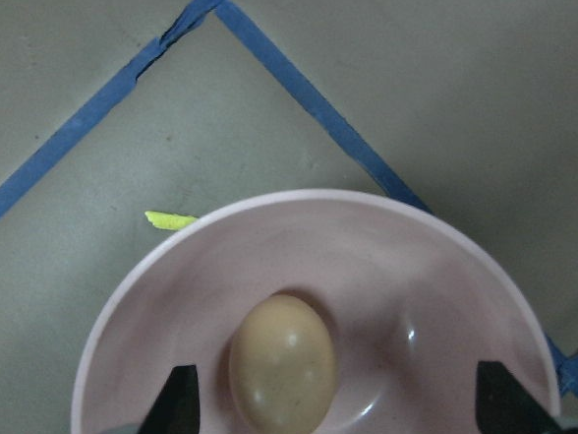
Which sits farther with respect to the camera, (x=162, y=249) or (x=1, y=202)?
(x=1, y=202)

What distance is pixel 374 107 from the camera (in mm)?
202

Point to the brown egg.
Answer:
(280, 368)

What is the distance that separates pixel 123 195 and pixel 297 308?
0.305 ft

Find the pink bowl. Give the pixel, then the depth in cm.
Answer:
(276, 225), 17.3 cm

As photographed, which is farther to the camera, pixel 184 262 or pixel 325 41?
pixel 325 41

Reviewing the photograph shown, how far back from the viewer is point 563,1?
0.199 m

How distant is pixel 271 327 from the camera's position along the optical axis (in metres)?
0.178

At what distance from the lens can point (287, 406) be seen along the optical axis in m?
0.174

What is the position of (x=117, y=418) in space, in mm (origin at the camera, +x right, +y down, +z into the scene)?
(-58, 69, 157)

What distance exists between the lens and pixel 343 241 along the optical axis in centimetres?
18.4

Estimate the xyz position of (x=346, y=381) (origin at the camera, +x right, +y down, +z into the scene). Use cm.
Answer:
(2.6, 7.3, 20.3)

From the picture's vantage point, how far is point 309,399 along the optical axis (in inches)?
6.89

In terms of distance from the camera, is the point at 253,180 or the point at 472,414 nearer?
the point at 472,414

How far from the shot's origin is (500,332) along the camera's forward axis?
0.151 metres

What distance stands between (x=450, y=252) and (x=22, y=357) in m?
0.193

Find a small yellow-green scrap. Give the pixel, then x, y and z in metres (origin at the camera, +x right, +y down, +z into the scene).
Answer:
[170,218], at (-0.053, 0.001, 0.204)

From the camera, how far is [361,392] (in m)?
0.201

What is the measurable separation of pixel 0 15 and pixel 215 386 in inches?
7.38

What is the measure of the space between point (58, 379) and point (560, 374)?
234mm
